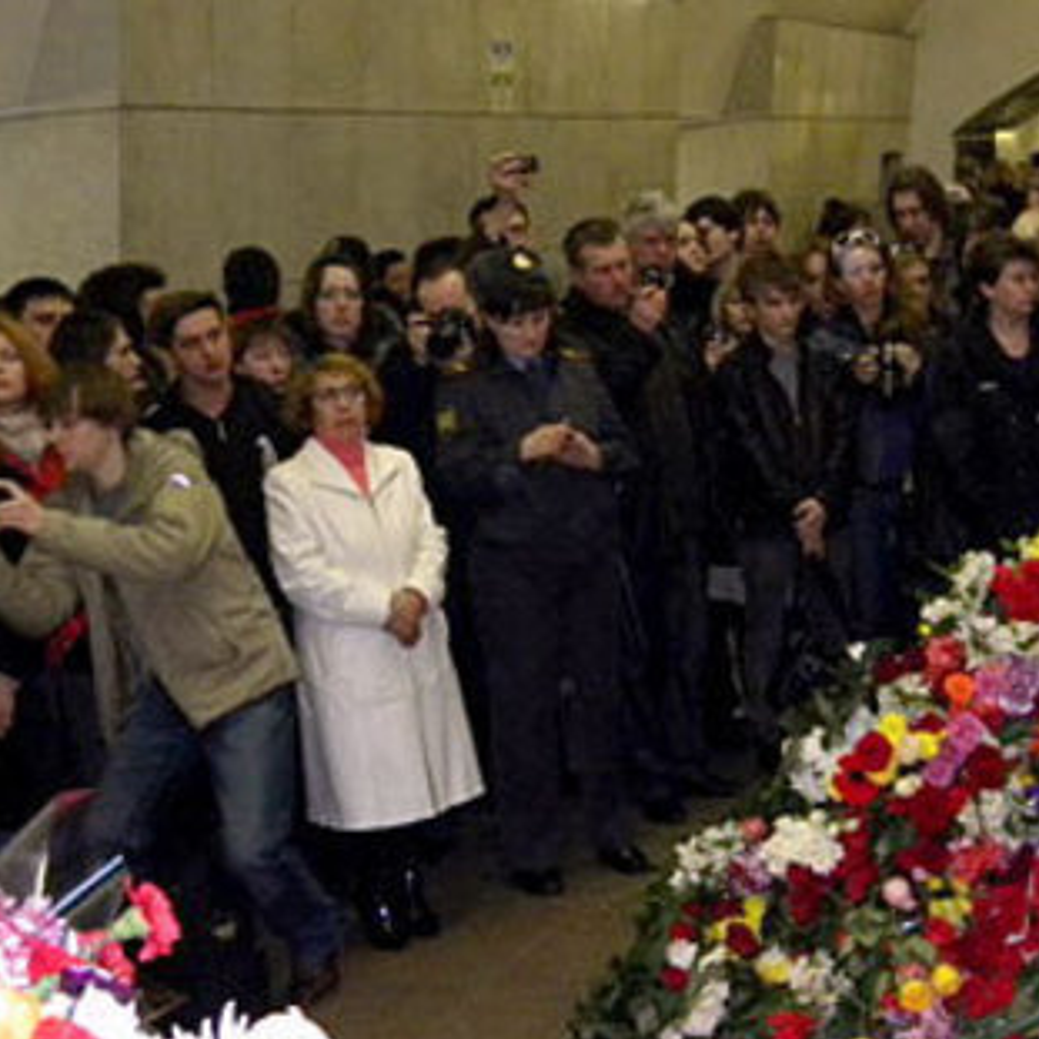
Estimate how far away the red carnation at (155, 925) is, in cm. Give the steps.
Endpoints: (149, 881), (161, 959)
True span ≈ 7.3 cm
Apparent span = √((161 − 149)² + (959 − 881)²) = 79 px
Focal length ≈ 3170 px
Depth = focal length × true span ÷ apparent span = 3170 × 7.3 ÷ 79 = 292.9 cm
